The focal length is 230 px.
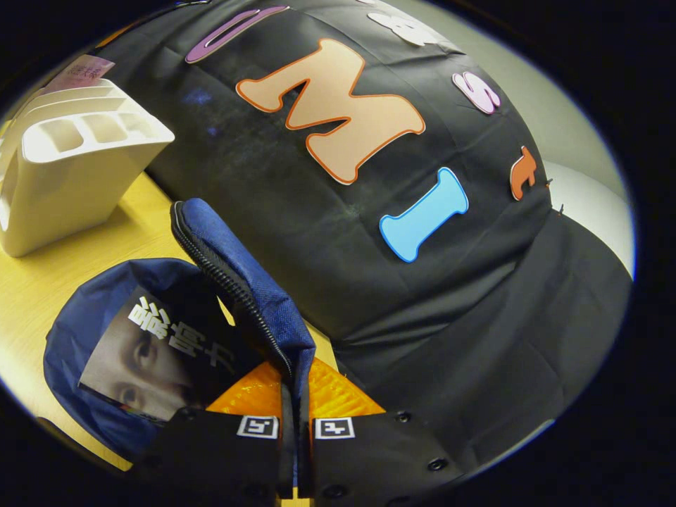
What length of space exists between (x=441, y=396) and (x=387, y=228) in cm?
67.9

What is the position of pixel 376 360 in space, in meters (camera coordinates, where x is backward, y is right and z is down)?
(-0.728, 0.154, 0.434)

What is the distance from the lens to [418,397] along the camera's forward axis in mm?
609

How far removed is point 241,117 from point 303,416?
0.58m

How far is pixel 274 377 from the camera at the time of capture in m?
0.10

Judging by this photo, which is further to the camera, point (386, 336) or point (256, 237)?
point (386, 336)

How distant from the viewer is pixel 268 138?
435 mm

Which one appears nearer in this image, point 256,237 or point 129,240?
point 129,240

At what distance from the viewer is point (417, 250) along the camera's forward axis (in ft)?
2.02

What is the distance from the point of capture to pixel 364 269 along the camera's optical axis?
607mm

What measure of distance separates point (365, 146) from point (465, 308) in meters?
0.73

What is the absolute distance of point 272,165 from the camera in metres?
0.47

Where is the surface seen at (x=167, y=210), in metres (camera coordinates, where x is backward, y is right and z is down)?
(-0.411, -0.394, -0.120)

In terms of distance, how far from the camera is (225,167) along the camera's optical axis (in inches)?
17.67

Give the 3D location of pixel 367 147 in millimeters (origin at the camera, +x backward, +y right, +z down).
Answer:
(-476, 78, -280)

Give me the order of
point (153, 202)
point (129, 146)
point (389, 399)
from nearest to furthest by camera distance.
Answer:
point (129, 146)
point (153, 202)
point (389, 399)

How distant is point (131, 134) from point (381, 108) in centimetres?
51.2

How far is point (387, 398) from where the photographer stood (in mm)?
646

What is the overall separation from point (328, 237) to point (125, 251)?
0.44m

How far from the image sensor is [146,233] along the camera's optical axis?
29.1cm

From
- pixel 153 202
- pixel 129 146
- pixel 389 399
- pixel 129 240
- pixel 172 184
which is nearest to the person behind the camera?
pixel 129 146

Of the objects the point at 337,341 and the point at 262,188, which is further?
the point at 337,341

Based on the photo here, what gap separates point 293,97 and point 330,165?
8.26 inches
